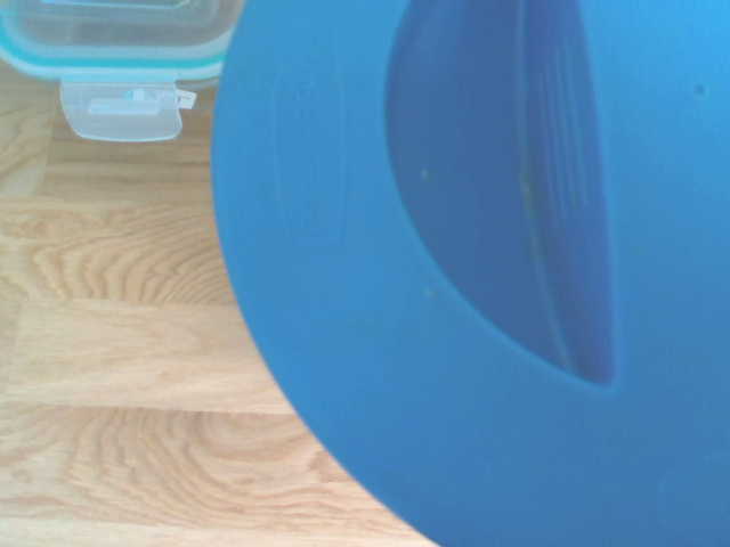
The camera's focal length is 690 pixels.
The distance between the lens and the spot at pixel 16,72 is 14.5 inches.
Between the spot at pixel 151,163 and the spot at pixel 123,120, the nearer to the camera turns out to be the spot at pixel 123,120.
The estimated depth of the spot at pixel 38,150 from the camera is 14.0 inches.
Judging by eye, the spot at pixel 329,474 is 12.6 inches from the camera.
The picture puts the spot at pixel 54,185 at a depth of 13.9 inches.
